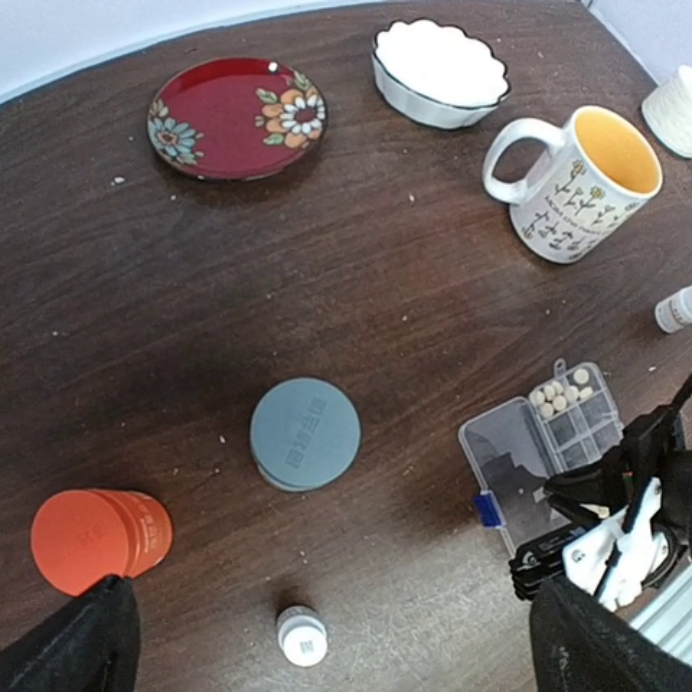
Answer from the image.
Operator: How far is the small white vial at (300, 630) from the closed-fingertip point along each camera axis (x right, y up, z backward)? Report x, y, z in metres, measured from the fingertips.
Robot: -0.019, -0.101, -0.155
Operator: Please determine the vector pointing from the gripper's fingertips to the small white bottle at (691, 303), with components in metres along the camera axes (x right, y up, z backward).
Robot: 0.326, 0.105, -0.265
